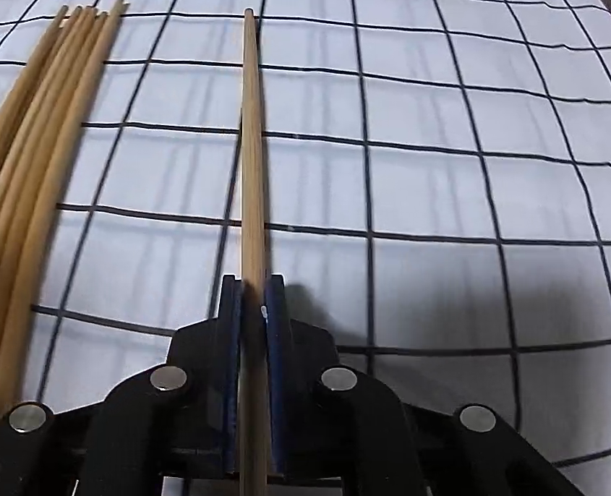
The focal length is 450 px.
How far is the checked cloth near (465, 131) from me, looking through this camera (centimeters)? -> 17.0 cm
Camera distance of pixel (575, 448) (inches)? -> 4.5 in
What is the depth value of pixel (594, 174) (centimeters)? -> 16.2 cm
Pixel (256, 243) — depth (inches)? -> 5.4 in
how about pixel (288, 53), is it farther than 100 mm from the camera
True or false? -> true
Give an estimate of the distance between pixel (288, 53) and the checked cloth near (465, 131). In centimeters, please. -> 8.4 cm
